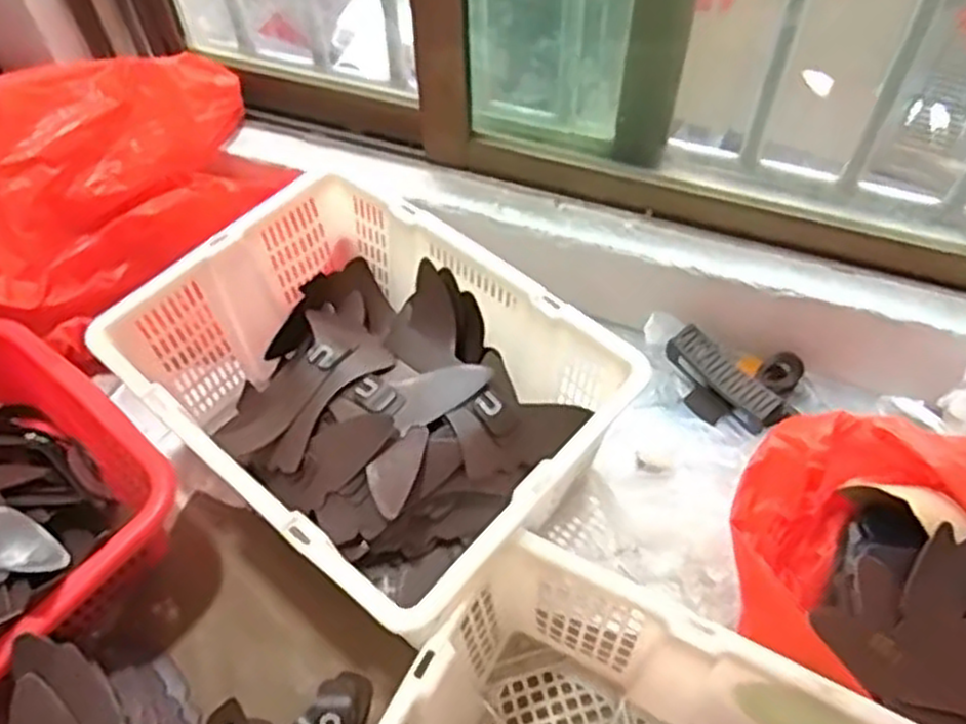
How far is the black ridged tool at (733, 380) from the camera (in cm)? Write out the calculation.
Edges: (665, 347), (796, 386)
True size across the line of sight ≈ 13.9 cm
Size in the image = √((796 − 665)² + (386 − 347)²) = 137 px
Focal length ≈ 790 px
Distance = focal length × true size / size in the image = 790 × 13.9 / 137 = 80.2 cm
